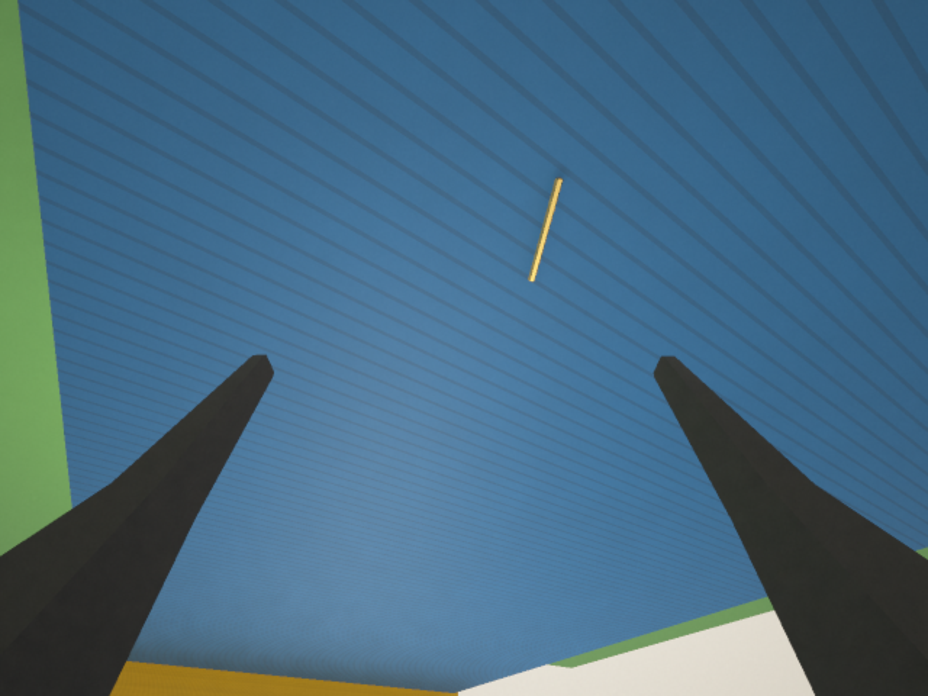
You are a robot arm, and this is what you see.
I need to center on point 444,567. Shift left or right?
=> My answer: left.
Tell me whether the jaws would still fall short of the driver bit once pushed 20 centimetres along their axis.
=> No.
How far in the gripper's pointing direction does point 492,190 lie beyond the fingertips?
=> Point 492,190 is 10.4 centimetres ahead.
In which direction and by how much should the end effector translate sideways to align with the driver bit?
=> Probably 4.1 centimetres to the right.
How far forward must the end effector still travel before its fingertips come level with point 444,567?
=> Roughly 9.8 centimetres ahead of the tips.
